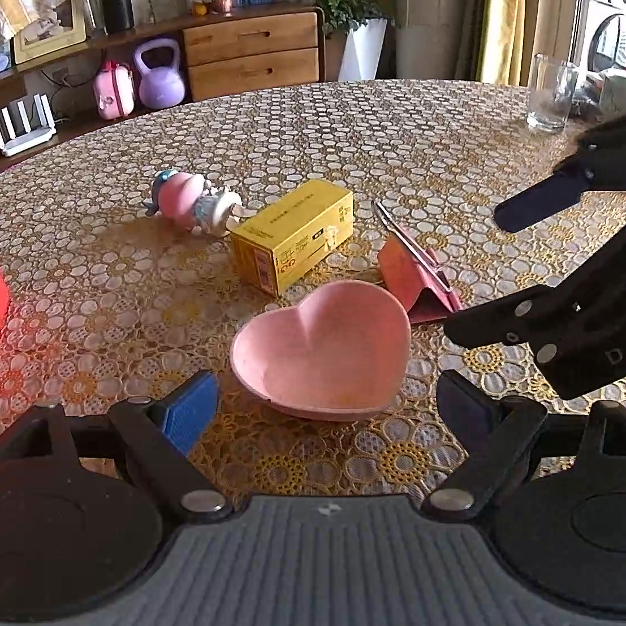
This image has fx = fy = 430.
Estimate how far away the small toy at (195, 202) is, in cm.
27.4
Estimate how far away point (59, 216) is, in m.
0.293
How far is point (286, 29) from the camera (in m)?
1.364
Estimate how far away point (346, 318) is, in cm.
18.8
